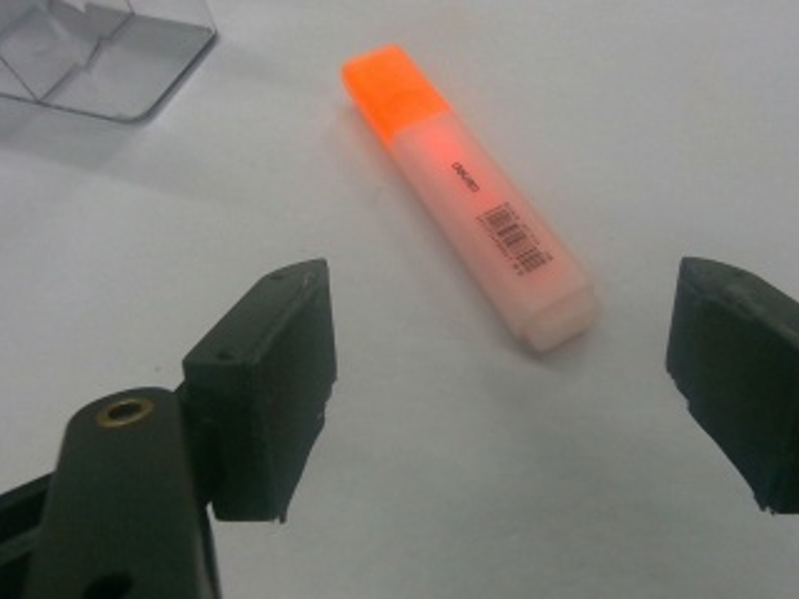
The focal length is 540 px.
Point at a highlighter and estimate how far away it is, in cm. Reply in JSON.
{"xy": [535, 283], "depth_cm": 13.9}
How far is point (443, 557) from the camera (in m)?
0.12
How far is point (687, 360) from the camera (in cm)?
9.4
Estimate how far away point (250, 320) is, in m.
0.08
